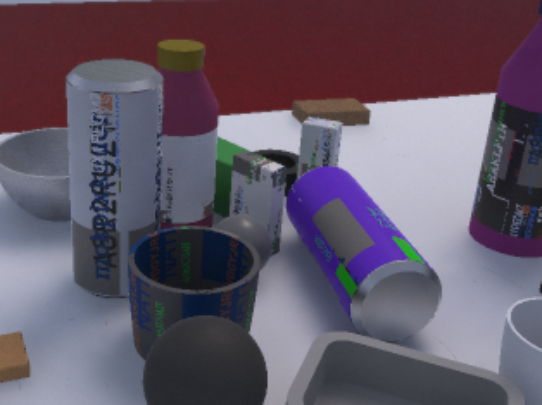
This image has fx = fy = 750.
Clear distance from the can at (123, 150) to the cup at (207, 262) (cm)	1.4 cm
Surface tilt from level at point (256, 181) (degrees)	90°
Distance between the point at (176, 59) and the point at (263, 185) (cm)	9.7 cm
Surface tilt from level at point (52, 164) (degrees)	59°
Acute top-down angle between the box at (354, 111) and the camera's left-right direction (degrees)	19°
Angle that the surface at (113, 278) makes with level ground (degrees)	90°
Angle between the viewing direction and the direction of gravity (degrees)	64°
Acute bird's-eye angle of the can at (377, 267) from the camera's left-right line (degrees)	75°
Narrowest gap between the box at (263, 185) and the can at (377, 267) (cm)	0.9 cm
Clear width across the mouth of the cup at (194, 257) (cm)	6.3 cm
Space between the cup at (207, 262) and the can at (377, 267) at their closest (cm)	5.0 cm
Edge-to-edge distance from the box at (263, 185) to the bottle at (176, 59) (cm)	1.5 cm
